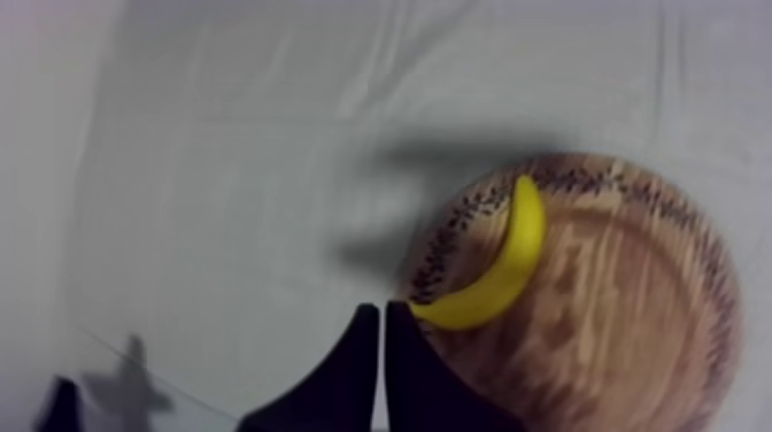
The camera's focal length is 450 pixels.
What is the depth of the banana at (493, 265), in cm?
35.7
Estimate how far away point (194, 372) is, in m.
0.46
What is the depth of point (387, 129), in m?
0.41
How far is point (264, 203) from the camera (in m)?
0.45
